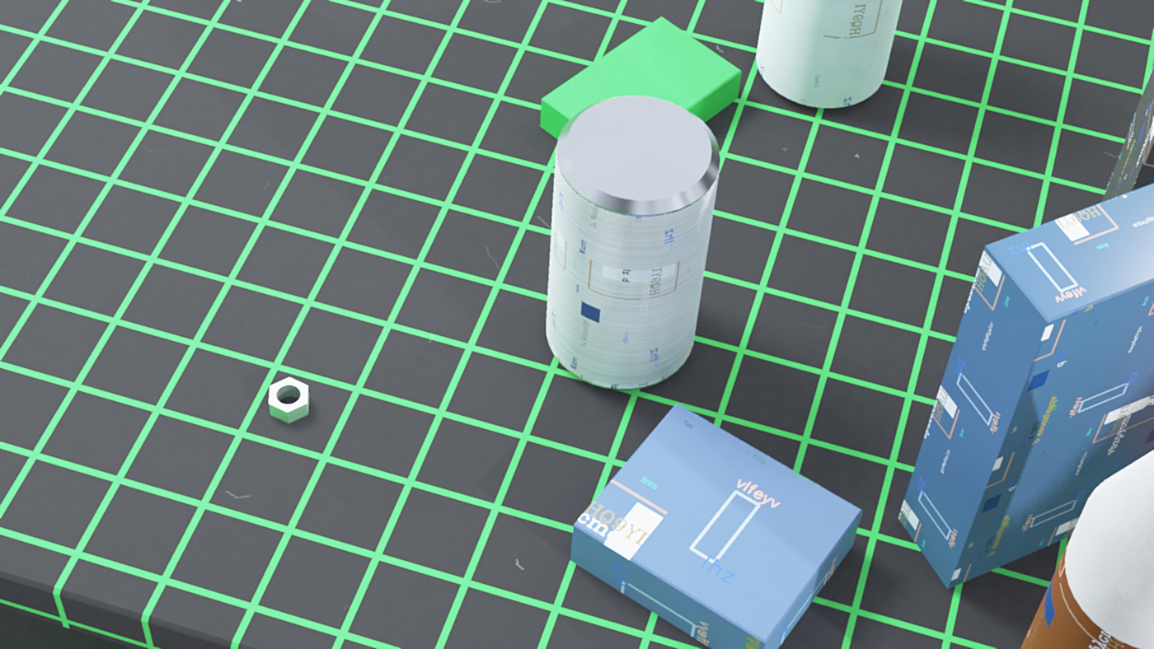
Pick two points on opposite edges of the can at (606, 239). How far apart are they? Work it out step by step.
True size ≈ 6.4 cm
Opposite edges: (551, 231), (706, 254)
Apparent size = √((706 - 551)² + (254 - 231)²) = 157 px
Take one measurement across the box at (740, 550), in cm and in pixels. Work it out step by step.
True size ≈ 9.3 cm
Opposite edges: (617, 473), (814, 596)
Apparent size = √((814 - 617)² + (596 - 473)²) = 232 px
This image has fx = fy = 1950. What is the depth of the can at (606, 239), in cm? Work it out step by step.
Depth = focal length · true size / apparent size = 1950 · 6.4 / 157 = 79.5 cm
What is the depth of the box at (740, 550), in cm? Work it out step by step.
Depth = focal length · true size / apparent size = 1950 · 9.3 / 232 = 78.2 cm
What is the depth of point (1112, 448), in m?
0.769
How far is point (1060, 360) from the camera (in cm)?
68.9
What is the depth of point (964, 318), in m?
0.714
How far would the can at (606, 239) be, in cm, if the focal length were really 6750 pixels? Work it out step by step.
Depth = focal length · true size / apparent size = 6750 · 6.4 / 157 = 275.2 cm
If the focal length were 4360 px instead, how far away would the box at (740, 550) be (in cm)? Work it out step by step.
Depth = focal length · true size / apparent size = 4360 · 9.3 / 232 = 174.8 cm
